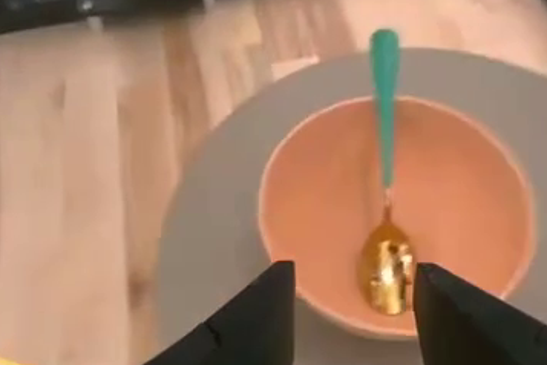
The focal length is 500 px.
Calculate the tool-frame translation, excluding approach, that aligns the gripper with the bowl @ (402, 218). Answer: 54 mm to the right / 77 mm down
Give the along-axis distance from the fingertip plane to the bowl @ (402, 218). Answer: 217 mm
